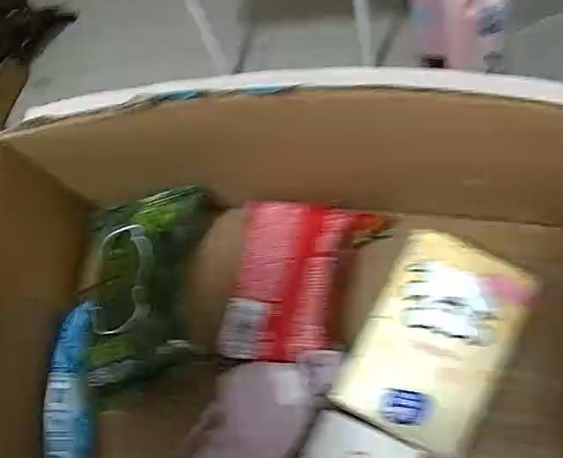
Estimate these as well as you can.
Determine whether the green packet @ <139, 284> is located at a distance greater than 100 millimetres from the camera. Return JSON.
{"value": true}
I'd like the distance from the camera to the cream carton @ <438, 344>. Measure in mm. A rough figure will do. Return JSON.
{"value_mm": 221}
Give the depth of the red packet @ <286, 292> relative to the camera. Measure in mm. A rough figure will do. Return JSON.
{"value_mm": 271}
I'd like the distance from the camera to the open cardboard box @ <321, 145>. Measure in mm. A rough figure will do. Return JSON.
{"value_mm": 256}
